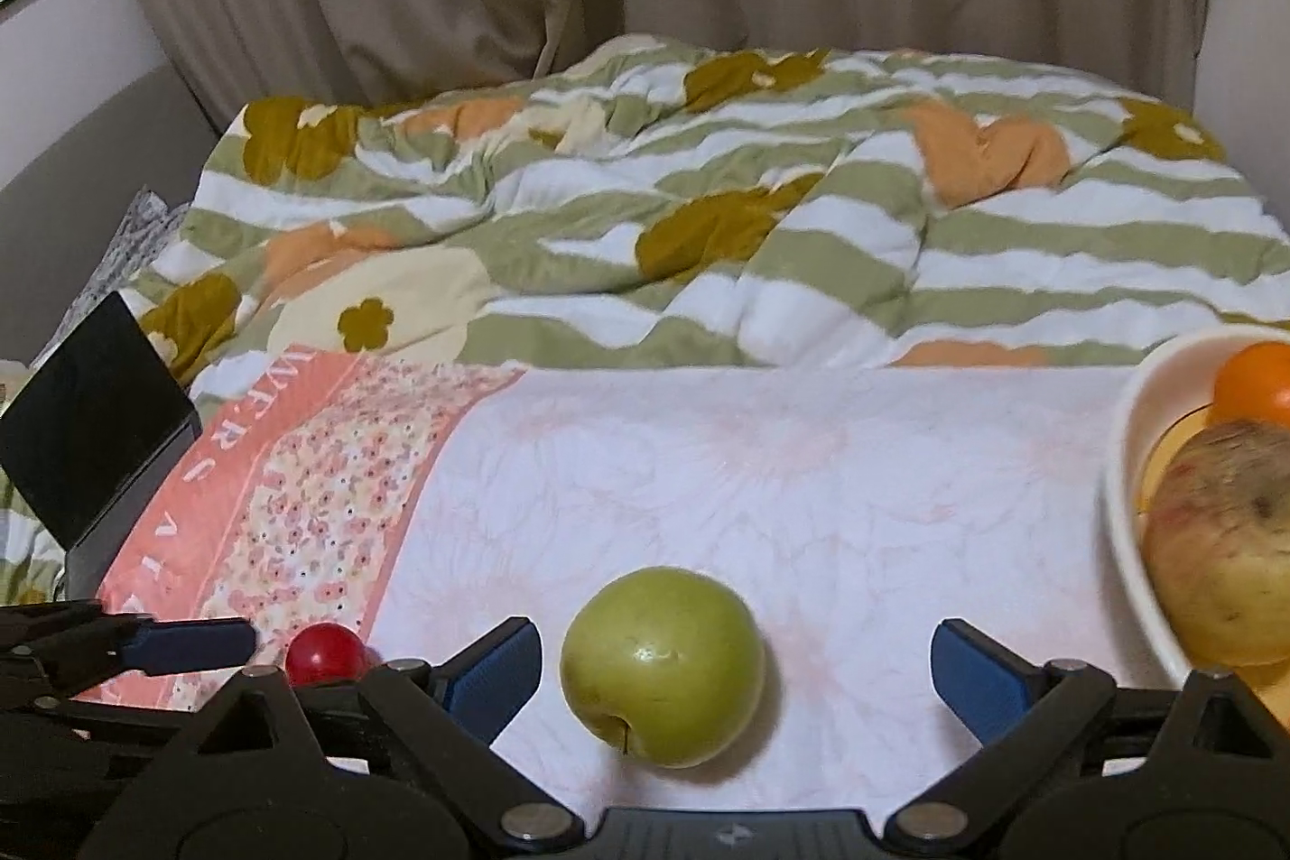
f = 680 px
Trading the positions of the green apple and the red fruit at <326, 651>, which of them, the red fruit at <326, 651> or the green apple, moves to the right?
the red fruit
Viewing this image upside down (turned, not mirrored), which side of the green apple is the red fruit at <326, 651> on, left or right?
right
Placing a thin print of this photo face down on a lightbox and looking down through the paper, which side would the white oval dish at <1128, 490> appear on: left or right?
left
